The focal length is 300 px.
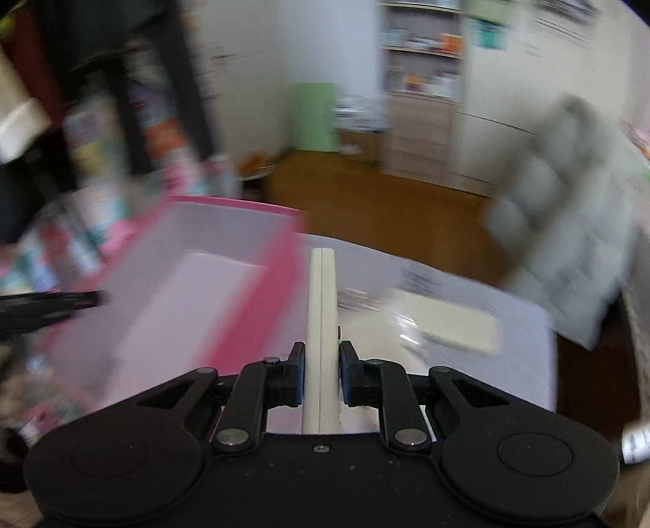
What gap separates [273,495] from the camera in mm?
42

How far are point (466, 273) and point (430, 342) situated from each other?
3.991 ft

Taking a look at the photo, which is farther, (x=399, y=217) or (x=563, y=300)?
(x=399, y=217)

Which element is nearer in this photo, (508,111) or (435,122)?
(508,111)

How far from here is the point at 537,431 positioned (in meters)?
0.05

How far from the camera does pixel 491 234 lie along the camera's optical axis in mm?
966

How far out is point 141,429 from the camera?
5.3 centimetres

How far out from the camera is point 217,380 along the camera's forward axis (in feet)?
0.29

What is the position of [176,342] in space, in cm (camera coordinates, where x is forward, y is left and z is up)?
(36.0, 19.0, -7.9)

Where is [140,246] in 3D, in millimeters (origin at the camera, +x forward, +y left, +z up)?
(355, 242, 48)

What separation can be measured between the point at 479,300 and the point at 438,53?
5.857 ft

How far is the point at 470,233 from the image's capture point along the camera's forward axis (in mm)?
1607

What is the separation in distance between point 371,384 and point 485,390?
3.7 cm

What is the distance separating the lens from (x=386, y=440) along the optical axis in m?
0.06

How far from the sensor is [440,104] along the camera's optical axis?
154.6 cm

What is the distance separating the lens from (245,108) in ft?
5.83

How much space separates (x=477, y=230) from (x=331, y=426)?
5.930 ft

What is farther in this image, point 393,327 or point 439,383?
point 393,327

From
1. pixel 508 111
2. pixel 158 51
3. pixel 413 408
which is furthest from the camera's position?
pixel 508 111

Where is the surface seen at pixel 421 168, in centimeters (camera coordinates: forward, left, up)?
(193.6, -69.5, 79.0)

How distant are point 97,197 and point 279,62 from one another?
194.2 centimetres

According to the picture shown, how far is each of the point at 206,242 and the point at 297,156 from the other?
2.15 metres

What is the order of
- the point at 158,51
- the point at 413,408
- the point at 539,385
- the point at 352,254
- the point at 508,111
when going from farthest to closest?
the point at 508,111
the point at 158,51
the point at 352,254
the point at 539,385
the point at 413,408
